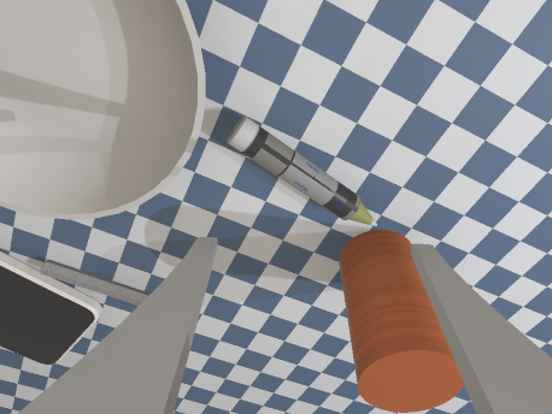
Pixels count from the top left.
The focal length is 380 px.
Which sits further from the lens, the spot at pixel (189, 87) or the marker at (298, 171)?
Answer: The marker at (298, 171).
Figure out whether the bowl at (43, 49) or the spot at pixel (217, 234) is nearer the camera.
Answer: The bowl at (43, 49).
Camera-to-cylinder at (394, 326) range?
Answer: Roughly 15.9 centimeters.
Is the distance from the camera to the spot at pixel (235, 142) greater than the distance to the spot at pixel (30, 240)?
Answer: No.
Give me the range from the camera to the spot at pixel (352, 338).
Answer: Roughly 17.7 centimeters.
